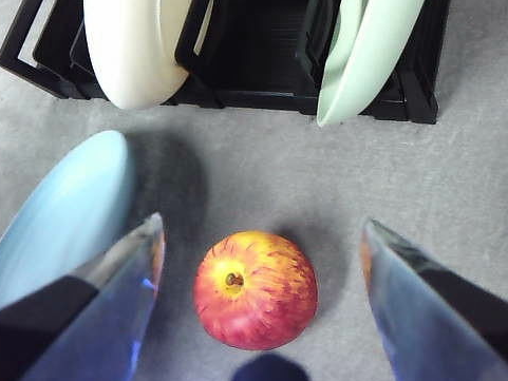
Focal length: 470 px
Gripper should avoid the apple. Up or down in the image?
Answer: up
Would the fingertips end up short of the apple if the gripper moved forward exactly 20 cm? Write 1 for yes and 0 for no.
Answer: 0
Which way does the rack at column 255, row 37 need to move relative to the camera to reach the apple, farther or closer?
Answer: closer
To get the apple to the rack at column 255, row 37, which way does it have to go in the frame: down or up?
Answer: up
